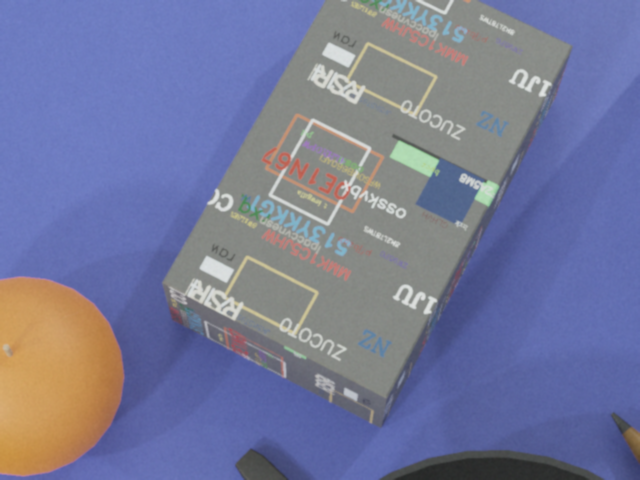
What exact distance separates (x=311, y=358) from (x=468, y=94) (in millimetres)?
131

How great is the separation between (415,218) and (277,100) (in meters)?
0.08

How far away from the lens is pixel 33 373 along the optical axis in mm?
725

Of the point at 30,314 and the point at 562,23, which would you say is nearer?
the point at 30,314

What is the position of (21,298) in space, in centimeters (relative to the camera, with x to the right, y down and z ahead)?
(-11.9, 2.3, 73.9)

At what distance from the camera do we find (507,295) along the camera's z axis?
812 mm

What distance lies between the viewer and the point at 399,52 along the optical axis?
0.78 m

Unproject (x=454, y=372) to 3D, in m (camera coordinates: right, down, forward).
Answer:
(0.058, 0.057, 0.802)

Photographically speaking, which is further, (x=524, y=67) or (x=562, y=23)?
(x=562, y=23)

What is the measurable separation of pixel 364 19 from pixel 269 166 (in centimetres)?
7.7

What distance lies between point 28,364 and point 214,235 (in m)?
0.09

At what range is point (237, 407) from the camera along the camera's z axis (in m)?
0.80

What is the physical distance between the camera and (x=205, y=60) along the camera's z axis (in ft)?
2.77

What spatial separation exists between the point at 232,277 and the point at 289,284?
0.02 meters

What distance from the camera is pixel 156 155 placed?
0.83 metres

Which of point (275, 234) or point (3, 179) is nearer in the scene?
point (275, 234)

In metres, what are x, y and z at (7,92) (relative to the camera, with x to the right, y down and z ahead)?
(-0.142, -0.067, 0.840)

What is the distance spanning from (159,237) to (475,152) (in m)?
0.15

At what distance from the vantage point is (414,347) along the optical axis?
748 mm

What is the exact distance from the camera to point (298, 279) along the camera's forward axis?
75.2cm

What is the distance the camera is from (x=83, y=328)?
74.1cm
